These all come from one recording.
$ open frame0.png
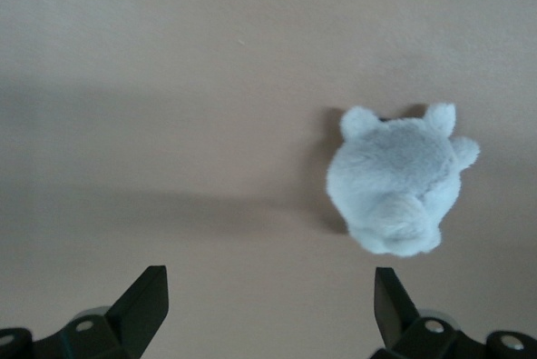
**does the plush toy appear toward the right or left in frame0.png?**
Right

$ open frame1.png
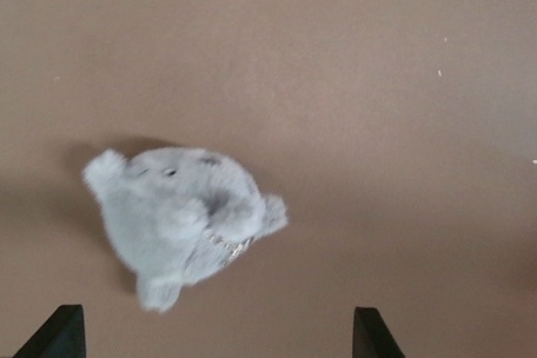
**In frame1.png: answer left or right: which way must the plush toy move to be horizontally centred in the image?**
Right

